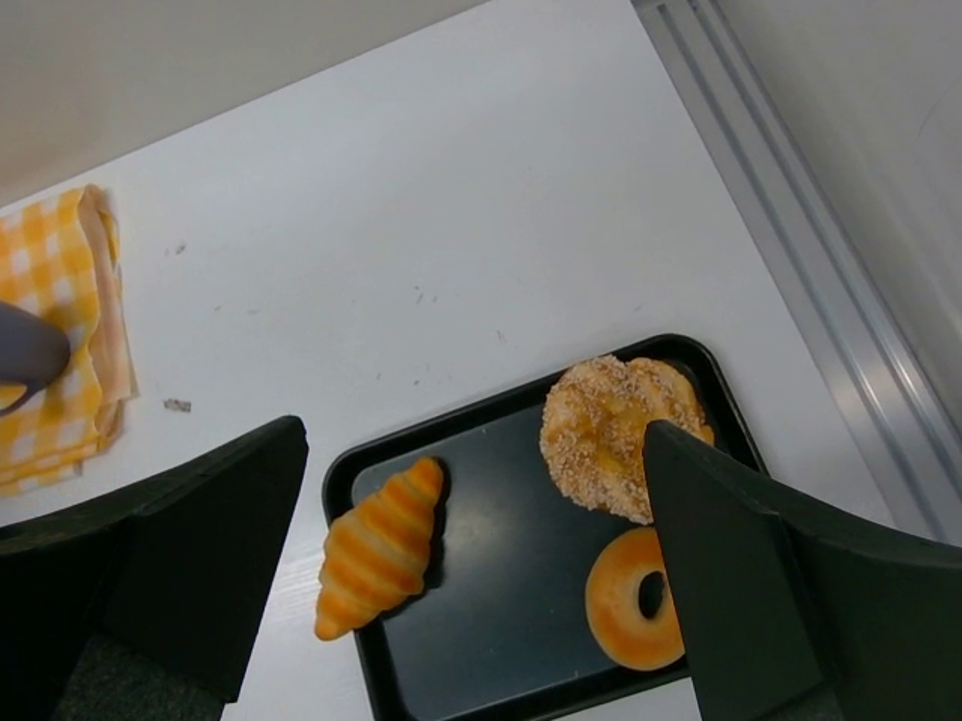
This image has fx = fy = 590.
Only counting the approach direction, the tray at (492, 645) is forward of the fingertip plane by 4.2 cm.
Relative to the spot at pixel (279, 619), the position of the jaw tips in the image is higher.
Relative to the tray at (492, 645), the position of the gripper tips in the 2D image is higher.
